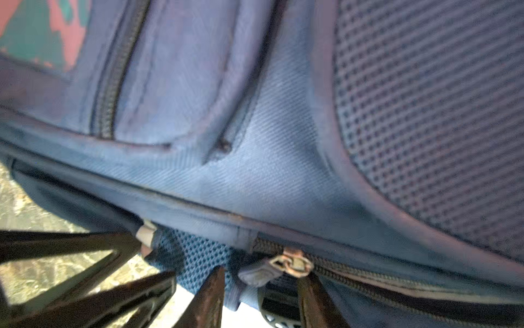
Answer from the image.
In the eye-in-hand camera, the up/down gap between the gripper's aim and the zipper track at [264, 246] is 1.8 cm up.
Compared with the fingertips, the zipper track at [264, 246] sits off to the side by 0.3 cm right.
